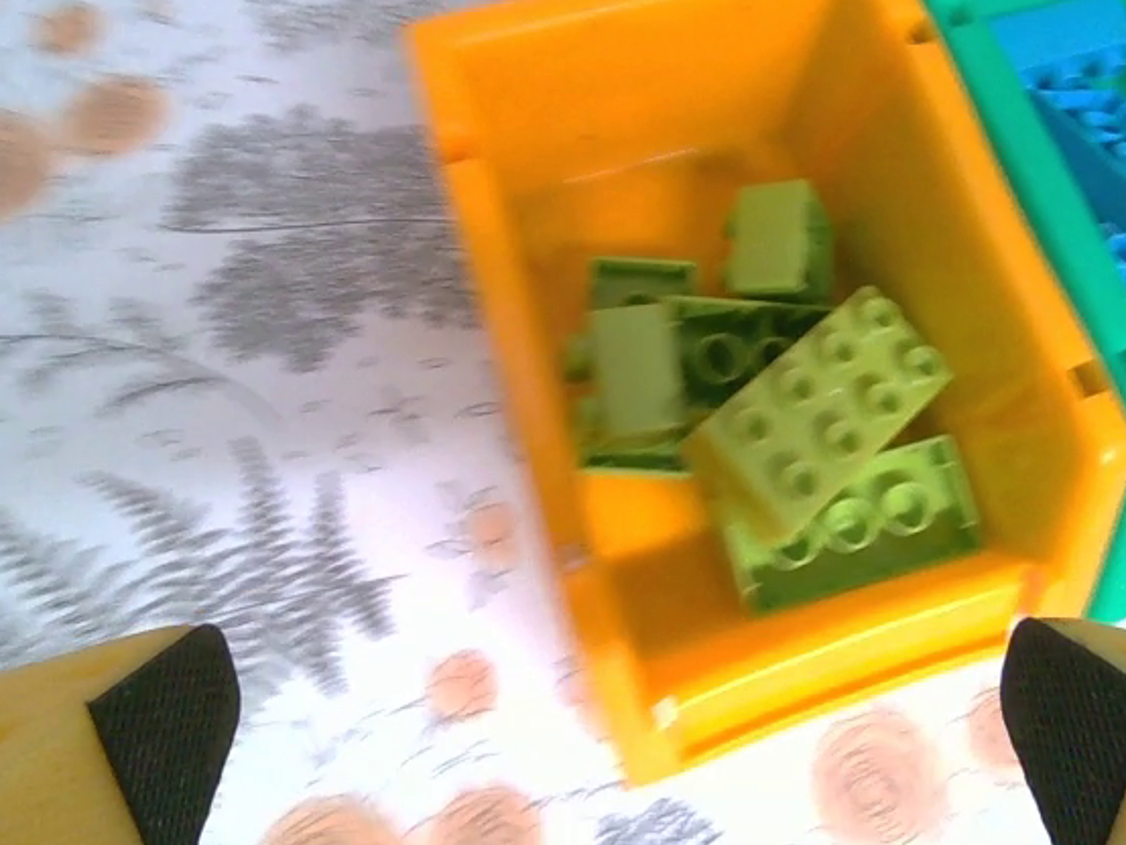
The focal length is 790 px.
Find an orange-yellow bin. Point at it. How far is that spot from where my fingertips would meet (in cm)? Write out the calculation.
Where the fingertips would meet: pixel (617, 660), depth ≈ 9.4 cm
Orange-yellow bin: pixel (602, 114), depth ≈ 22.0 cm
Forward = object depth - fingertip depth = 22.0 - 9.4 = 12.6 cm
Right of the fingertips ≈ -0.2 cm
Down from the fingertips ≈ -10.6 cm
Straight-line distance = √(forward² + right² + down²) = √(12.6² + (-0.2)² + (-10.6)²) = 16.5 cm
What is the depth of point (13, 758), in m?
0.063
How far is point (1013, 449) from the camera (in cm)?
18.1
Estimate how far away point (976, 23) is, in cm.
18.4
